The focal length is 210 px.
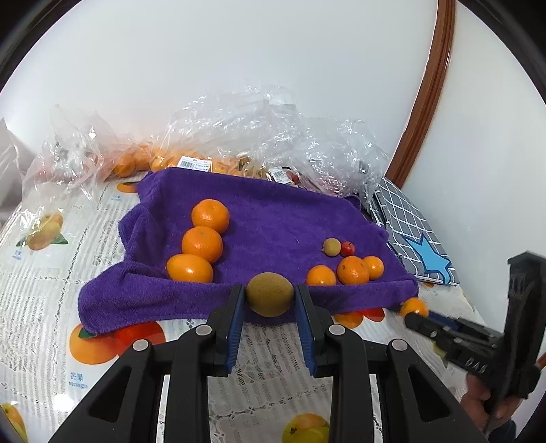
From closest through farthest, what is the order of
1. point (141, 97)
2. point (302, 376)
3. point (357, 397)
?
point (357, 397)
point (302, 376)
point (141, 97)

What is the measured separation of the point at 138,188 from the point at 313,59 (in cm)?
45.3

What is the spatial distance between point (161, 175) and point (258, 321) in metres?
0.221

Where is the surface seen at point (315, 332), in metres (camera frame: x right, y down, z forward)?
(0.017, 0.043, 0.073)

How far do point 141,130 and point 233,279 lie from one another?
1.211ft

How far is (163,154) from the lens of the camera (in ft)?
1.049

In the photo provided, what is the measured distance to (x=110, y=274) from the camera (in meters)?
0.113

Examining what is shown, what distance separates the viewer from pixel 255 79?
37.4 cm

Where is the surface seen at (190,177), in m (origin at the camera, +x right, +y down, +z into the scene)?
(-0.118, -0.064, 0.285)

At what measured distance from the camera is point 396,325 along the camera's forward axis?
20.8 centimetres

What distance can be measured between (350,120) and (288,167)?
0.486 feet

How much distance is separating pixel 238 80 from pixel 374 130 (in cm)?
42.3

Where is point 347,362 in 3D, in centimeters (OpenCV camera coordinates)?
(2.6, 4.7, 5.6)

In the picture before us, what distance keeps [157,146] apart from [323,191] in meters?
0.328

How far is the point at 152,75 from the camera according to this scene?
0.288m

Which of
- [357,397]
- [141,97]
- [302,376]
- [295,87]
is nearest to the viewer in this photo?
[357,397]

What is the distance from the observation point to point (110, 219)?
0.668 feet

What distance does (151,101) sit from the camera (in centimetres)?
32.0

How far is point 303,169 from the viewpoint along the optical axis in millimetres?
396

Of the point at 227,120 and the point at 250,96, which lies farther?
the point at 227,120

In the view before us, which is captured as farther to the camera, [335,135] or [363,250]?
[335,135]

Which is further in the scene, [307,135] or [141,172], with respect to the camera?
[307,135]

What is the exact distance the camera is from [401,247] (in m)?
0.347
